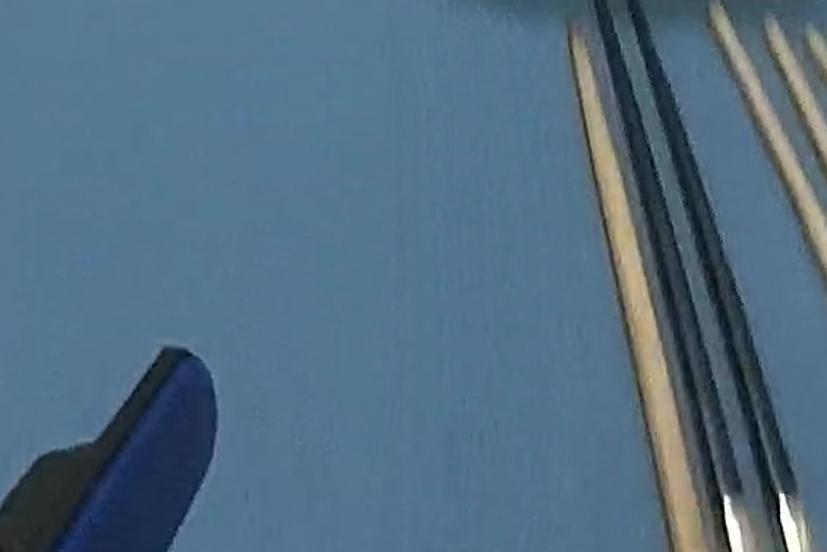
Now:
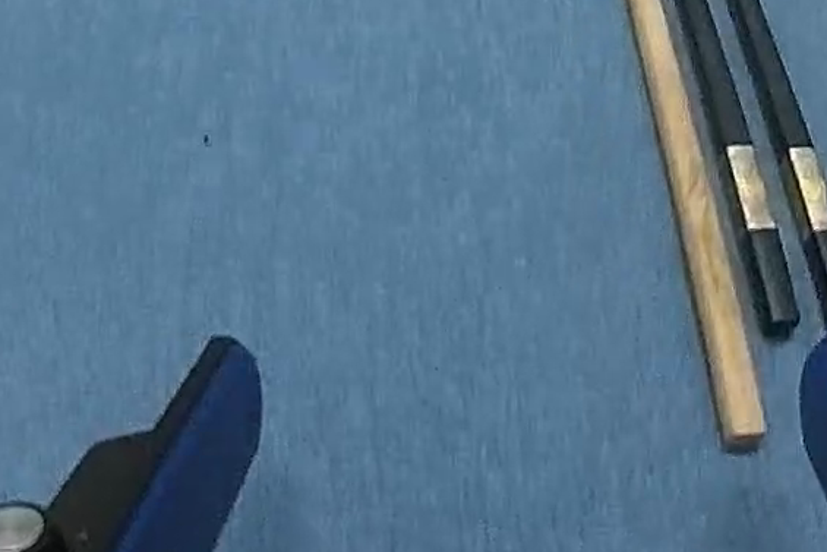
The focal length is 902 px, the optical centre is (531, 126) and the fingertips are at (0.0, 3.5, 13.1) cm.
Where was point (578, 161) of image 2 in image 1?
[580, 505]
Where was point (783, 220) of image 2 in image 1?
out of view
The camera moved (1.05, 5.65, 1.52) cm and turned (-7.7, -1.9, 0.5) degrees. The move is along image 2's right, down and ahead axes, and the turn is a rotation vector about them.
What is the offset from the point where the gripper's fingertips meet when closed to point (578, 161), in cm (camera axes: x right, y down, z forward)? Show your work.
Match in image 1: (580, 505)
Lens distortion: too large to triangulate
Estimated depth ≈ 18.5 cm
Right of the camera = (x − centre x) × depth ÷ focal length = (578 − 531) × 18.5 ÷ 902 = 1.0 cm
Down from the camera = (y − centre y) × depth ÷ focal length = (161 − 126) × 18.5 ÷ 902 = 0.7 cm
Offset = (right, down, depth) − fingertips = (1.0, 0.7, 18.5) − (0.0, 3.5, 13.1) = (1.0, -2.8, 5.4) cm
Between the fingers? no
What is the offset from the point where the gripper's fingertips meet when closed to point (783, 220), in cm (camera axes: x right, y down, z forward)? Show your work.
Match in image 1: out of view, so can't triangulate
Estimated depth ≈ 17.9 cm
Right of the camera ≈ 5.2 cm
Down from the camera ≈ 1.9 cm
Offset = (right, down, depth) − fingertips = (5.2, 1.9, 17.9) − (0.0, 3.5, 13.1) = (5.2, -1.6, 4.8) cm
Between the fingers? no
